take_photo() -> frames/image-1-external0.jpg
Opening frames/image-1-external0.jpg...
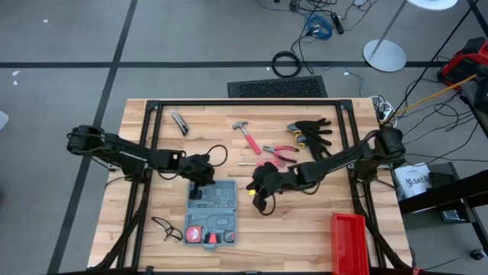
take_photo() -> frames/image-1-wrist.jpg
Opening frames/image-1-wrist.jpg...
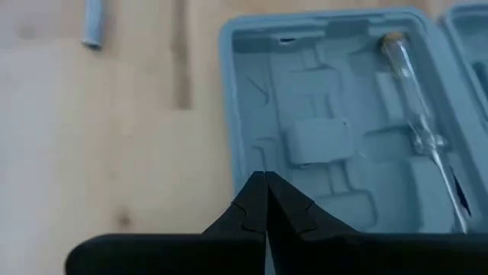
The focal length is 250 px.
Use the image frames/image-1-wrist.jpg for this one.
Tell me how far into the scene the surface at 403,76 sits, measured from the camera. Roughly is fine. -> 14cm.
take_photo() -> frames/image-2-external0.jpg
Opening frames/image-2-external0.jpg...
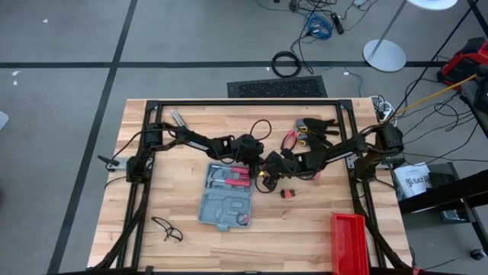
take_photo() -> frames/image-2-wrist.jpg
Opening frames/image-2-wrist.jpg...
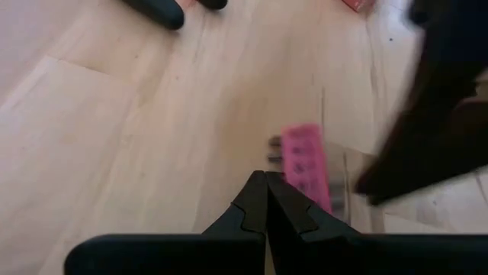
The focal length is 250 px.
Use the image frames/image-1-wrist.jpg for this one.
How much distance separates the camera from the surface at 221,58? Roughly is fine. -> 13cm.
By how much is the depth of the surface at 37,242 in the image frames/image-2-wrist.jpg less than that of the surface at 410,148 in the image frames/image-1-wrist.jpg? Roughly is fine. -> 5cm.
